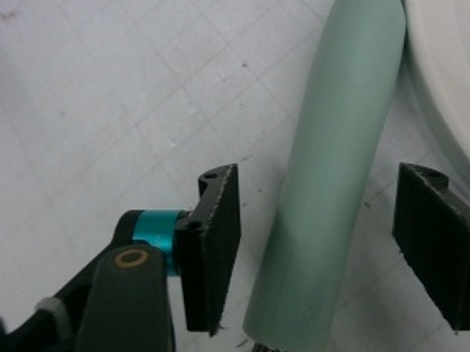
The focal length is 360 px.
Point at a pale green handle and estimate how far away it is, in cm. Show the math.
Location: (359, 48)
Edge pixels: (291, 153), (368, 173)
Span in the image = sqrt((368 - 291)^2 + (173 - 153)^2) = 80 px
Physical span ≈ 2.1 cm
Depth = focal length * physical span / span in the image = 360 * 2.1 / 80 = 9.4 cm
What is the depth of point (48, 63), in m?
0.16
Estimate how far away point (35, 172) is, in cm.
14.9
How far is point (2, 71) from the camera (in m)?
0.17
